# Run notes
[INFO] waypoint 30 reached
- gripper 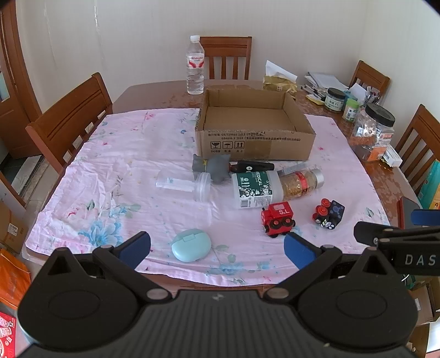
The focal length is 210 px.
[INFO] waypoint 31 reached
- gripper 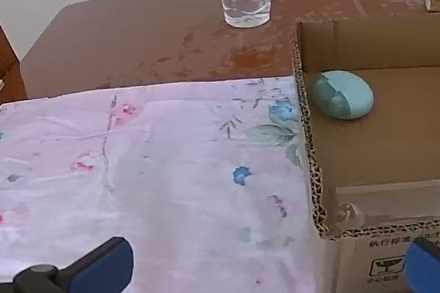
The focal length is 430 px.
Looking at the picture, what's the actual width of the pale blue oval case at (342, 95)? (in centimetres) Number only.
5.6
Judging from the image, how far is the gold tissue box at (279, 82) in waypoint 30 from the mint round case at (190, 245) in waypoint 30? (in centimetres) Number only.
65.1
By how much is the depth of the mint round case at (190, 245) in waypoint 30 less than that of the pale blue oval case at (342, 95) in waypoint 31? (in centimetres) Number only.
6.2
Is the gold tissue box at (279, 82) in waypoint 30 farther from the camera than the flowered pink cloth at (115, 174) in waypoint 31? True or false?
true
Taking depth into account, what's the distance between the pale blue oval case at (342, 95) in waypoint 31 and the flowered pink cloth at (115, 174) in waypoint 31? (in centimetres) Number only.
20.2
